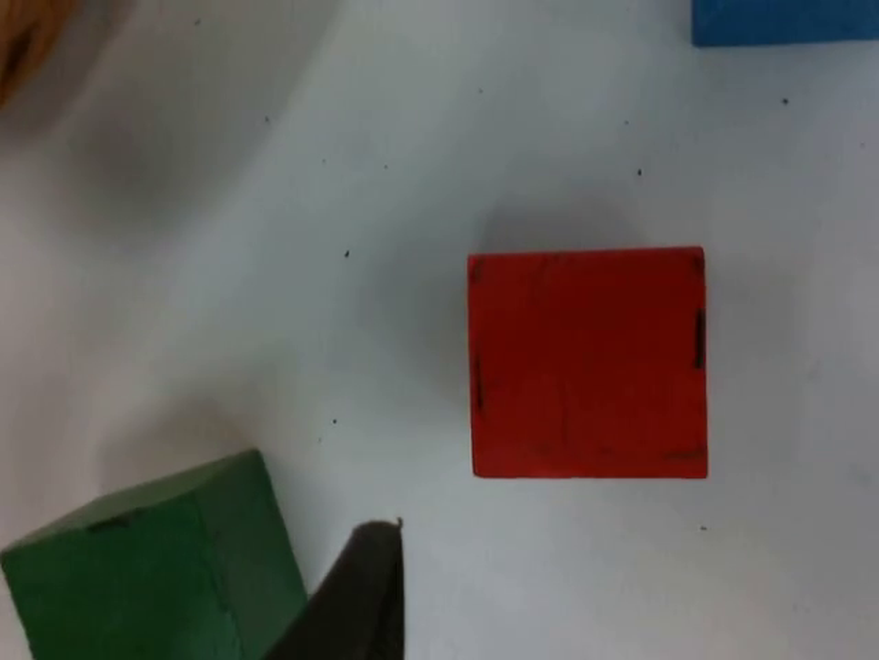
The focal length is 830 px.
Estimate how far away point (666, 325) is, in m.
0.176
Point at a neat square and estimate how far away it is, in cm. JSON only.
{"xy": [589, 363], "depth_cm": 17.8}
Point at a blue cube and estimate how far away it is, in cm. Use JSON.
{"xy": [783, 21], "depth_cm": 19.7}
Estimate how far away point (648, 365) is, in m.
0.177
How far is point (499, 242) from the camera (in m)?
0.226
